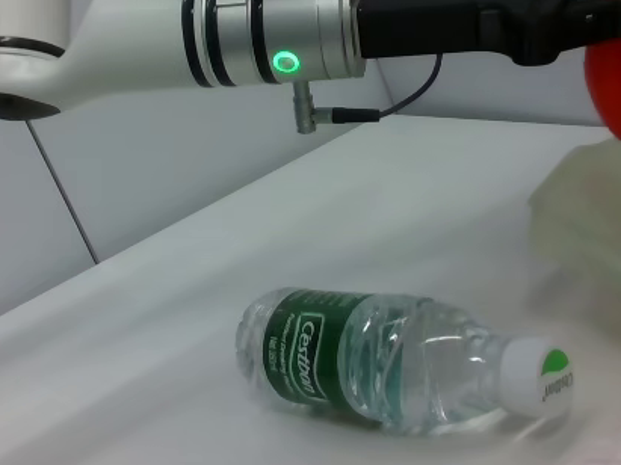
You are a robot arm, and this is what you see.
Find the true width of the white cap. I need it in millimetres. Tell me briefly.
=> About 31 millimeters, judging by the image.
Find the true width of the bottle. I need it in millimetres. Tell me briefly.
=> About 62 millimeters, judging by the image.
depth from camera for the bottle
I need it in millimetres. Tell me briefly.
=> Depth: 408 millimeters.
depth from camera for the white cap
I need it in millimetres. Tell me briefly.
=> Close to 374 millimeters.
